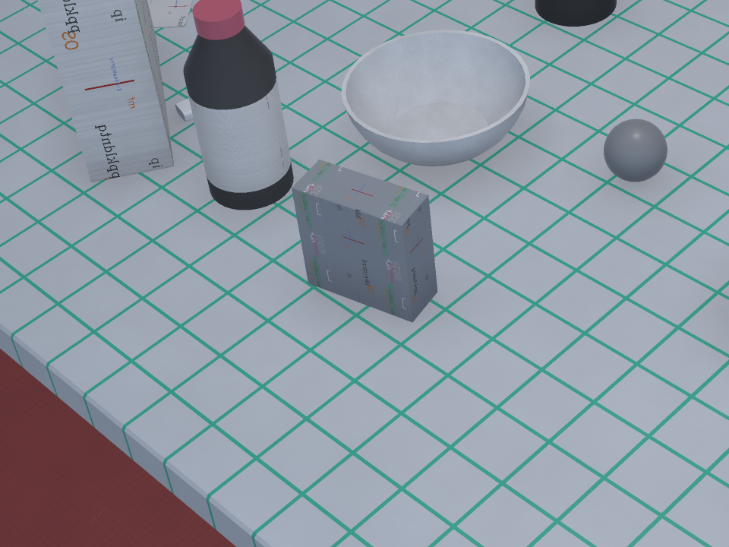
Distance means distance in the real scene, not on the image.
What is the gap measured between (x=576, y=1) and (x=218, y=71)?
30.2cm

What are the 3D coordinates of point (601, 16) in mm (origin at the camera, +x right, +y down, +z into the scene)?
(172, -187, 1090)

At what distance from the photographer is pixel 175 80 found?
1.092 m

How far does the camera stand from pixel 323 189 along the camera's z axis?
862 millimetres

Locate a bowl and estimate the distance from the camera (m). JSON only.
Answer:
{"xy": [436, 96], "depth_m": 1.034}

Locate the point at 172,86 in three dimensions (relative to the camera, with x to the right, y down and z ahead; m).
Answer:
(-0.139, -0.136, 1.088)

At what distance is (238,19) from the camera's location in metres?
0.901

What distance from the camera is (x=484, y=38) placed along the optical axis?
1.014 metres

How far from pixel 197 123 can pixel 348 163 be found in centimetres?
11.2

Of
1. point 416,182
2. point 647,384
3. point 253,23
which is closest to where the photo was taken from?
point 647,384

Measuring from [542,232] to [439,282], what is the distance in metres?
0.076

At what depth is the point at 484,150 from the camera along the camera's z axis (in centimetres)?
96.3

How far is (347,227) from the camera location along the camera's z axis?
2.827 ft

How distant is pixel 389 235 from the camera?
2.774 ft

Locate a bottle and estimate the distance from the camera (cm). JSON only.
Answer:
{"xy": [237, 109], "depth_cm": 92.2}

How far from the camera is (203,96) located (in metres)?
0.920

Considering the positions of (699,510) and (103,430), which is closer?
(699,510)

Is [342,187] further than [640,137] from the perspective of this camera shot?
No

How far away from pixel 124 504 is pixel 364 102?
76.0 centimetres
